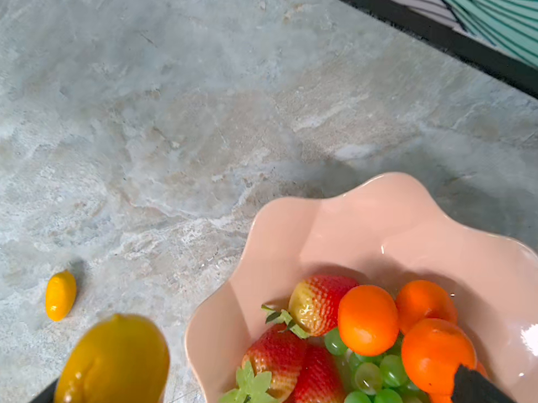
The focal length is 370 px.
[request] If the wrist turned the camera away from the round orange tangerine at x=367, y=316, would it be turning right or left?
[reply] left
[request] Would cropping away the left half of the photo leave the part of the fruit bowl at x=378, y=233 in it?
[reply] yes
